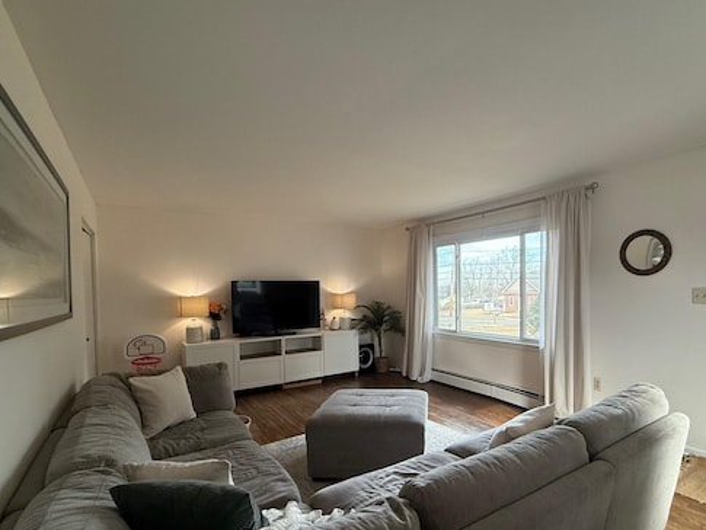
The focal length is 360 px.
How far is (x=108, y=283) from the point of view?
442cm

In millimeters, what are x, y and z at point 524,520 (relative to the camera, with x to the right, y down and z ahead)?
(477, 708, 895)

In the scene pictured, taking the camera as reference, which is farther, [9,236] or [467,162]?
[467,162]

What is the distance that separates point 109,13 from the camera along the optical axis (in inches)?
59.2

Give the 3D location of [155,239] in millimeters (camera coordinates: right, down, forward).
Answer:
(-2283, -260, 4681)

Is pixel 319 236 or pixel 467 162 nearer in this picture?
pixel 467 162

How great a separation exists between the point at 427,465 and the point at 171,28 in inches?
83.9

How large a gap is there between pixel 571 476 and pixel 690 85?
1950 mm

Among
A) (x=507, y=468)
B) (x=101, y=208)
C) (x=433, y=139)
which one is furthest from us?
(x=101, y=208)

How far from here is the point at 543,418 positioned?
1.56m

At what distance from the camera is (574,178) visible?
124 inches

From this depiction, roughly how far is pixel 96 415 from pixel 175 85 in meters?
1.57

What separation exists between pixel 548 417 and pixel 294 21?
1971 millimetres

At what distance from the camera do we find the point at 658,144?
7.95 feet

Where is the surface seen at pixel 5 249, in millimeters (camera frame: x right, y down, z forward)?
(-1050, -34, 1270)

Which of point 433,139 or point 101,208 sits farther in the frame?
point 101,208

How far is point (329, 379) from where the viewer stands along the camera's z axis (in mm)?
5145

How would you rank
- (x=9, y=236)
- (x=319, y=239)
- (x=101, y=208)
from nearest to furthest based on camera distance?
(x=9, y=236), (x=101, y=208), (x=319, y=239)

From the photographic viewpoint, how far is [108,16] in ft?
4.98

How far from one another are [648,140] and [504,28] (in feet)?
5.63

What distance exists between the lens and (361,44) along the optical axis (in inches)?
61.9

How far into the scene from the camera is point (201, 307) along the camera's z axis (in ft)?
15.0

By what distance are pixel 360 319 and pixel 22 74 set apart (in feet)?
14.7
